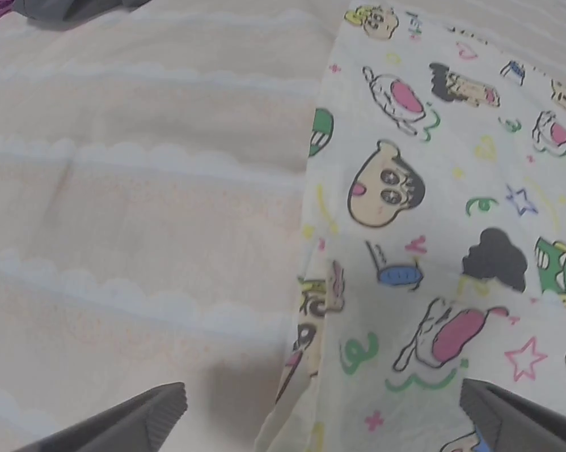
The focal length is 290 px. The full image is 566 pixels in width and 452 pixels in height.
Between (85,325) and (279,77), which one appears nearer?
(85,325)

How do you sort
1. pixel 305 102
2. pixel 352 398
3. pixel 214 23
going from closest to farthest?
pixel 352 398 < pixel 305 102 < pixel 214 23

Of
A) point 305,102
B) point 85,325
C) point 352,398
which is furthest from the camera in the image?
point 305,102

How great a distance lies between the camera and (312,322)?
0.11m

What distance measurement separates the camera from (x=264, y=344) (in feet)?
0.42

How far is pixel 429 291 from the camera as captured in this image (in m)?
0.12

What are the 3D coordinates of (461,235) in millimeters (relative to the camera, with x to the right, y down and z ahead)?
(93, 4, 137)

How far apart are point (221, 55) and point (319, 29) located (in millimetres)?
79

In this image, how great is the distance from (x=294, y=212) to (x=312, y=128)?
5.1 cm

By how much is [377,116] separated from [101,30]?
10.08 inches

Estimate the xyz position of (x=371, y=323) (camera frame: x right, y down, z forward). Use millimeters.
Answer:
(35, 40, 112)

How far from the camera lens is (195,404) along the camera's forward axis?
11.8 cm

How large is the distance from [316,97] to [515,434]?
193 millimetres

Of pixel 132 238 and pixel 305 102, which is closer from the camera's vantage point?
pixel 132 238

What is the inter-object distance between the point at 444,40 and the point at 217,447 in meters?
0.32

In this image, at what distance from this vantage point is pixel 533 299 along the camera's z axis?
12.1 cm

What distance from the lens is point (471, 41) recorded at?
0.21 m

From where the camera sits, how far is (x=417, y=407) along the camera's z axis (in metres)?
0.11

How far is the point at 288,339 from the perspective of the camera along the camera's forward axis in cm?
12.8

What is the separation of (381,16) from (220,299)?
0.25 metres

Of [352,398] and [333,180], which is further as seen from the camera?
[333,180]

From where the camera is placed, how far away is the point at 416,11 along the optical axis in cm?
23.3

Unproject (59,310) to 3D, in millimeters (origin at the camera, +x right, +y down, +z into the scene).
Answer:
(-119, 42, 133)
